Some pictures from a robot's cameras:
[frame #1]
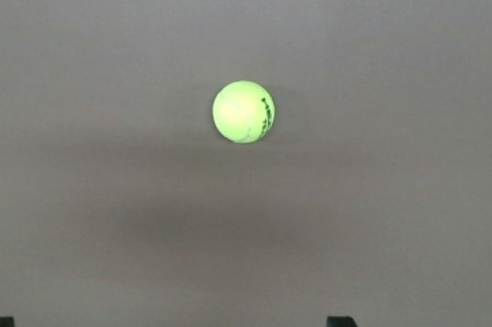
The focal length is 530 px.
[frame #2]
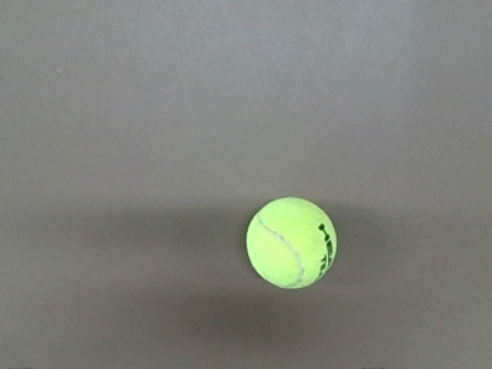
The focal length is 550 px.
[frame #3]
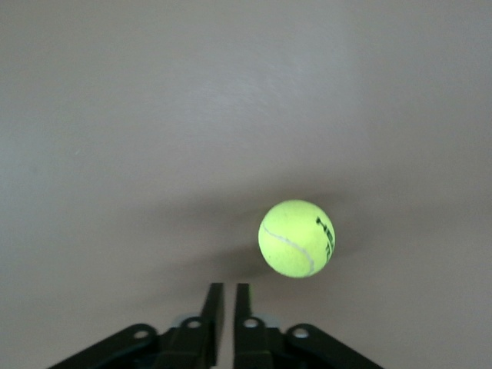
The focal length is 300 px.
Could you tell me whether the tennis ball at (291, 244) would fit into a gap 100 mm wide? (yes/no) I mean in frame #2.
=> Yes.
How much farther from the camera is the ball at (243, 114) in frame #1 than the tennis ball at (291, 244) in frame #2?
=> 157 mm.
